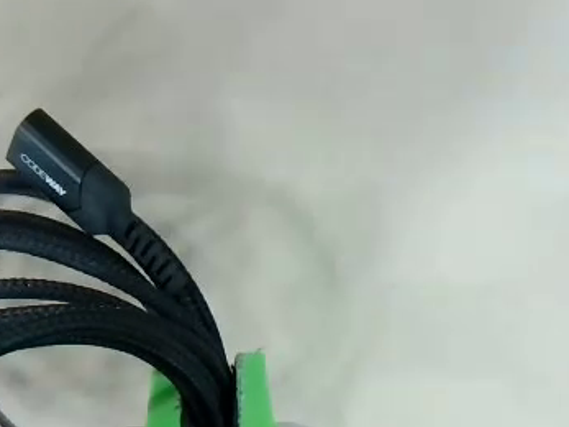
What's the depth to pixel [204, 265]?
~7.8 inches

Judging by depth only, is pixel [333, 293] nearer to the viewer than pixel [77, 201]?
no

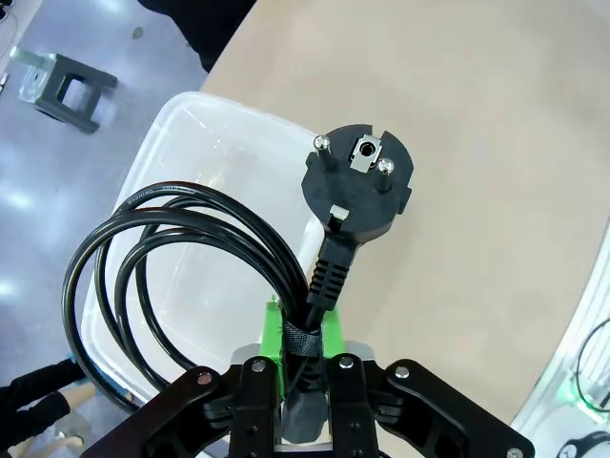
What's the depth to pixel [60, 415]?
~41.8 inches

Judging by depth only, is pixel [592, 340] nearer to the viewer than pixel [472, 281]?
no

